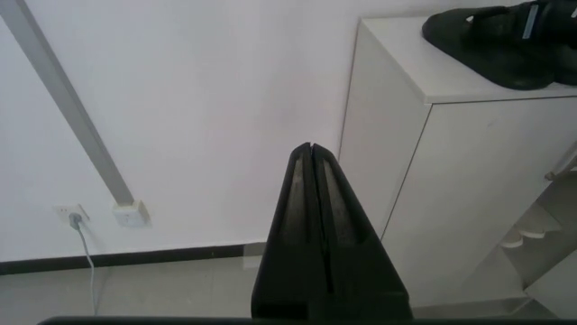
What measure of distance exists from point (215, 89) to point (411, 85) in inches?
15.01

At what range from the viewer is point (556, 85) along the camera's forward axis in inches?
13.13

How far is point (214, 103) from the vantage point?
1.991ft

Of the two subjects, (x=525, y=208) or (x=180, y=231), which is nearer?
(x=525, y=208)

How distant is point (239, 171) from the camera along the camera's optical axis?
741 millimetres

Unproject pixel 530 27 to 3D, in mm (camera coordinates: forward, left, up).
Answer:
(362, -302, 172)

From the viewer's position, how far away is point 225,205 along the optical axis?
82.8cm

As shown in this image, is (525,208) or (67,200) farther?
(67,200)

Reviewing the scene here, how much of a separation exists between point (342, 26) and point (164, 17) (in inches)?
12.11

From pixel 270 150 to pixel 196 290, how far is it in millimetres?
544

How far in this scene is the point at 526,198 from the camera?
46.7 centimetres

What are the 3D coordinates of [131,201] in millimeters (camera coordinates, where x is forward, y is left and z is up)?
(774, 411, -93)

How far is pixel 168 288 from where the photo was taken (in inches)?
36.68

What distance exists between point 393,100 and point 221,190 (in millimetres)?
520

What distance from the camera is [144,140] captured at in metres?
0.65

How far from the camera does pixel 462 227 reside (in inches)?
19.85

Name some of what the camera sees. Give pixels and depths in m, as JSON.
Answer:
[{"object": "cabinet", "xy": [451, 180], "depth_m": 0.402}, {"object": "black slippers", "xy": [496, 44], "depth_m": 0.369}]

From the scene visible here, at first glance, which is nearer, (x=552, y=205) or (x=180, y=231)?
(x=552, y=205)
